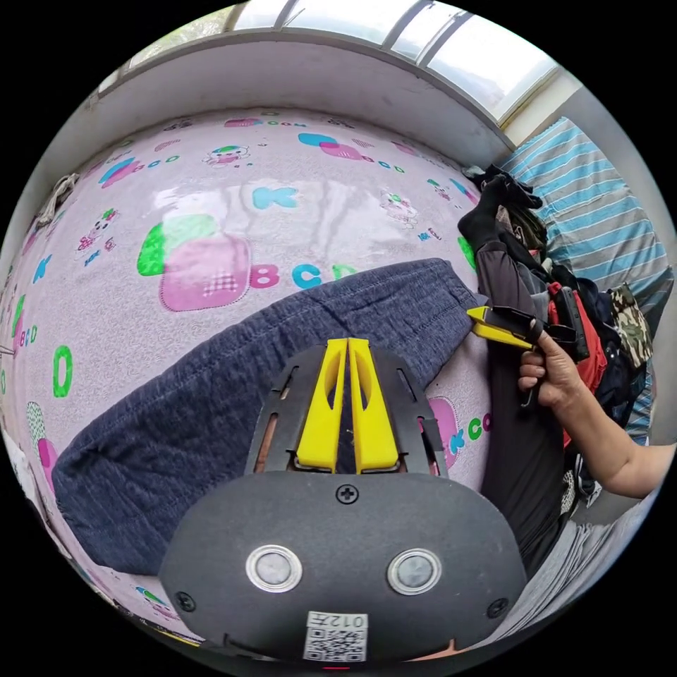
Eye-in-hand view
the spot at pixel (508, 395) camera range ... 28.6 cm
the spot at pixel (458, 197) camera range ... 60.0 cm
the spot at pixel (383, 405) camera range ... 8.1 cm
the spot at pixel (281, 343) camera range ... 19.1 cm
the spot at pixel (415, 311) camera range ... 25.7 cm
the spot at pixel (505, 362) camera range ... 31.2 cm
